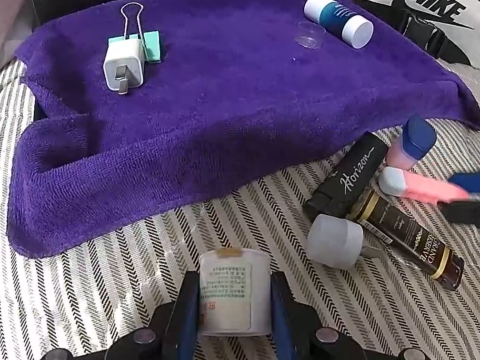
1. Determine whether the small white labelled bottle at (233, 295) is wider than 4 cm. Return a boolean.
False
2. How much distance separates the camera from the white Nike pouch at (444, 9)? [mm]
278 mm.
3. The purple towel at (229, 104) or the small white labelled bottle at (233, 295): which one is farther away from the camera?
The purple towel.
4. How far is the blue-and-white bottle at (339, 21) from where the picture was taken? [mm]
240 mm.
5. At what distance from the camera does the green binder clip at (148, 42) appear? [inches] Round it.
8 in.
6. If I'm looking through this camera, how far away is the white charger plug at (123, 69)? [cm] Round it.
17 cm.
